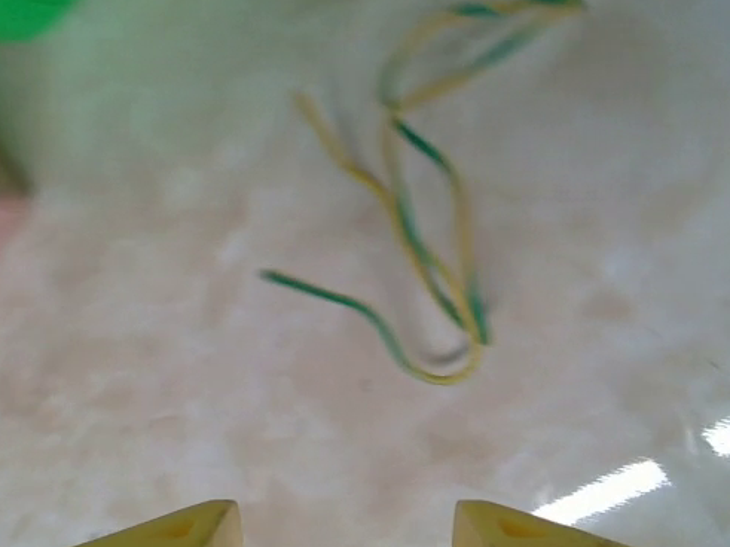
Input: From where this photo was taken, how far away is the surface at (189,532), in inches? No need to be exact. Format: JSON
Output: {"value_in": 3}
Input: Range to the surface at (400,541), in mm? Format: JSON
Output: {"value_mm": 208}
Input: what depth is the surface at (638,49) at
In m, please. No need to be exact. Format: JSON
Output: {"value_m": 0.17}
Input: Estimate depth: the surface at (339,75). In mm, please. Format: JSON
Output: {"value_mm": 193}
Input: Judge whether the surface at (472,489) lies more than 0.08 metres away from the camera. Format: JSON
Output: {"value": true}
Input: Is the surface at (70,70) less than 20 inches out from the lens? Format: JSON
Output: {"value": true}
